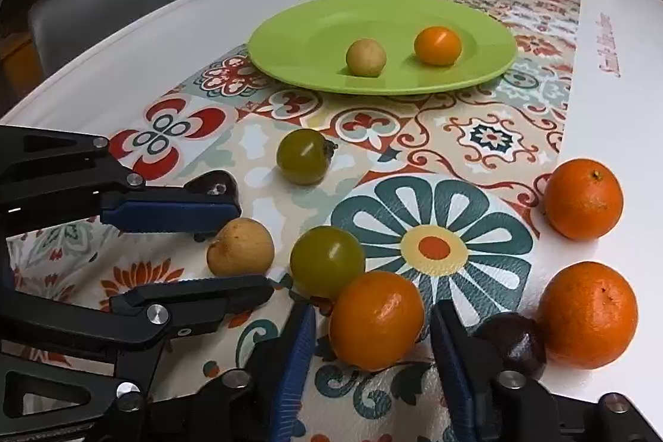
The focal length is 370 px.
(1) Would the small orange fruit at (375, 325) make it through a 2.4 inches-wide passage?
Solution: Yes.
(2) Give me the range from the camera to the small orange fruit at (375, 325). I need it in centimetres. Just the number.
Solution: 10.8
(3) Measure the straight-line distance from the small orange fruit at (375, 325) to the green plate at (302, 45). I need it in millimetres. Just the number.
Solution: 254
